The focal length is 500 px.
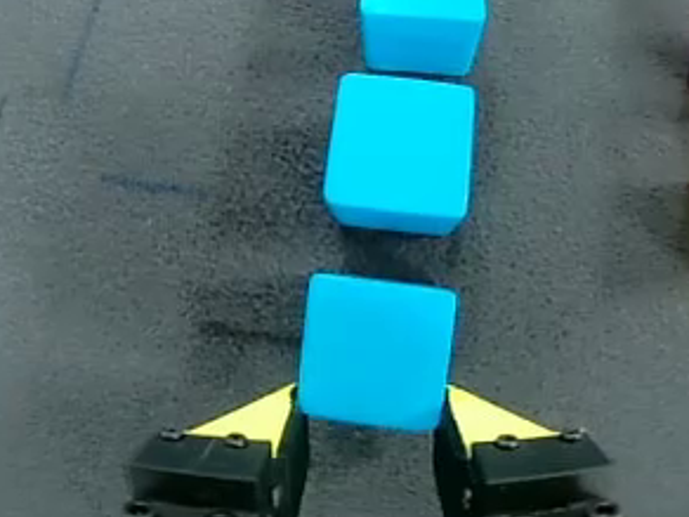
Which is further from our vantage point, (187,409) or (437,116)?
(187,409)

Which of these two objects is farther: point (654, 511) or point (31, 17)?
point (31, 17)

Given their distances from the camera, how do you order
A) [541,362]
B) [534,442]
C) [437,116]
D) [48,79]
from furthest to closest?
[48,79], [541,362], [437,116], [534,442]

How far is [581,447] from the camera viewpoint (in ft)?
0.245

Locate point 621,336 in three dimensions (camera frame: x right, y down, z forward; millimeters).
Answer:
(77, 24, 123)

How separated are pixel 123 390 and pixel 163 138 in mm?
77

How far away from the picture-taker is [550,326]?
125 mm

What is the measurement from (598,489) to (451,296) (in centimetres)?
4.7

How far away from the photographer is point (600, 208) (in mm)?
127

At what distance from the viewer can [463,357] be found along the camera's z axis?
12.7 cm

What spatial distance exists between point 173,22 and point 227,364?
0.359 feet

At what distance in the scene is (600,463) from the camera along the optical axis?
68 mm

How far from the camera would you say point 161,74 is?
143mm

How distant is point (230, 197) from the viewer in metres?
0.137

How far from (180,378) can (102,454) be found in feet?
0.130

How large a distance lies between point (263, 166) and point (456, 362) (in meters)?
0.075

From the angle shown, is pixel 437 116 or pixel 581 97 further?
pixel 581 97

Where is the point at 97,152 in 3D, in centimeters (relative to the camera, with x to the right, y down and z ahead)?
(-7.9, -3.2, 14.2)

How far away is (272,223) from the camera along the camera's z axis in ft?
0.443

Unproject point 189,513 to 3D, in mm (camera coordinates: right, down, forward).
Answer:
(-25, 42, 70)

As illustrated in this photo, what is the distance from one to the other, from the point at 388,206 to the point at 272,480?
2.31 inches

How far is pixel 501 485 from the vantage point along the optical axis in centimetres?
6.9

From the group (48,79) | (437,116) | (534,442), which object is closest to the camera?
(534,442)
